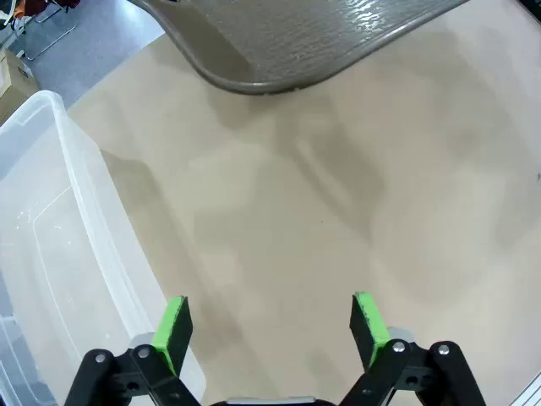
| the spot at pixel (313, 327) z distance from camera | 24.5 centimeters |
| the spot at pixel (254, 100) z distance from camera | 28.9 centimeters |
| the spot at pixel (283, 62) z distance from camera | 29.4 centimeters |
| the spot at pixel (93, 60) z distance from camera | 145.7 centimeters |
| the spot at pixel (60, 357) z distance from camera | 26.3 centimeters |
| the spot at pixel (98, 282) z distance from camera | 27.2 centimeters |
